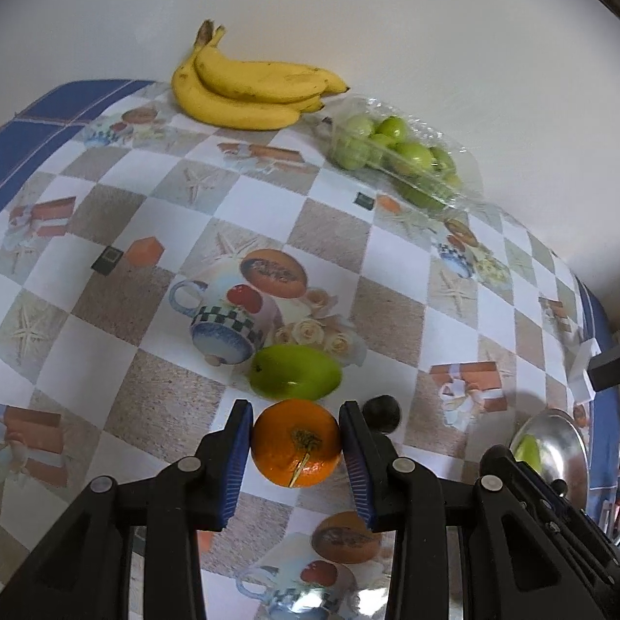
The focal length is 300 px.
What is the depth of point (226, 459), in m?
0.078
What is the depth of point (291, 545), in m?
0.156
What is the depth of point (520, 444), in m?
0.192
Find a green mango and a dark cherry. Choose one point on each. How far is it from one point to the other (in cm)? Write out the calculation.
Green mango: pixel (296, 379), depth ~ 16.7 cm
Dark cherry: pixel (382, 413), depth ~ 18.2 cm
Difference in the image plane ~ 6.2 cm
Depth difference = 18.2 - 16.7 = 1.5 cm
Distance = sqrt(difference in the image plane**2 + depth difference**2) = sqrt(6.2**2 + 1.5**2) = 6.4 cm
